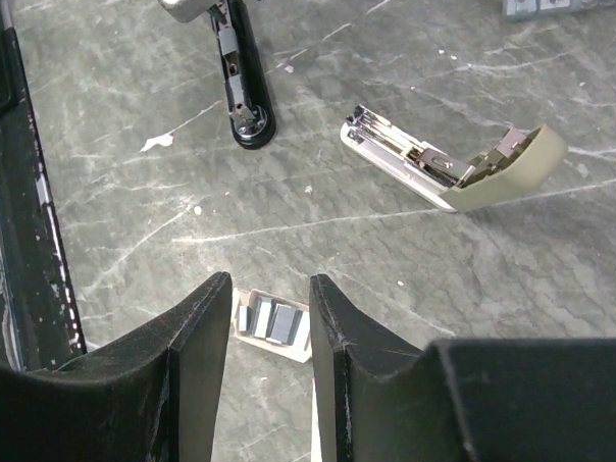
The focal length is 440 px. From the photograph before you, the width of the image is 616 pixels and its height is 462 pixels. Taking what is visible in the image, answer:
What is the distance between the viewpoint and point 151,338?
89 mm

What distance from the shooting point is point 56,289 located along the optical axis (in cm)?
38.0

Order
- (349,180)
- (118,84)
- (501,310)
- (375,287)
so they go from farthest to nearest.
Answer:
(118,84) > (349,180) > (375,287) > (501,310)

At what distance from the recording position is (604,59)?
30.6 centimetres

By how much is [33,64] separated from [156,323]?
0.50 meters

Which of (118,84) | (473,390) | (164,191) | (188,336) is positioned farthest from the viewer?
(118,84)

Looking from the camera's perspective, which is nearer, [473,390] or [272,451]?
[473,390]

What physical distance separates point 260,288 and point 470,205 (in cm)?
15.7

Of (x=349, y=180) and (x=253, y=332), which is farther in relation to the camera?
(x=349, y=180)

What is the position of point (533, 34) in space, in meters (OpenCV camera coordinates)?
(0.162, -0.142, 0.324)

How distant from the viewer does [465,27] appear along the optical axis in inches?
13.40

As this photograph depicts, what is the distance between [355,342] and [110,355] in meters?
0.05

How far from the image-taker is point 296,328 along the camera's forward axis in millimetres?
310

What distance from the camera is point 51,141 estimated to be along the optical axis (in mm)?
431

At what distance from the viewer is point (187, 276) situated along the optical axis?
0.35 metres

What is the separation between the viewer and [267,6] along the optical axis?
399 millimetres

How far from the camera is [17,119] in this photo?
1.480ft

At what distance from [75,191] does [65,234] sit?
0.137ft

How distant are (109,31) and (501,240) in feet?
1.40

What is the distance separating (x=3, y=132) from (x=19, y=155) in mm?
43

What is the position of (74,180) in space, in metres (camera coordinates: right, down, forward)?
(-0.222, -0.049, 0.409)

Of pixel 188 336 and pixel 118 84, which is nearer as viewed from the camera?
pixel 188 336

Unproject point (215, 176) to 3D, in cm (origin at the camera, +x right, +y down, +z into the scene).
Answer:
(-7.7, -4.5, 36.6)
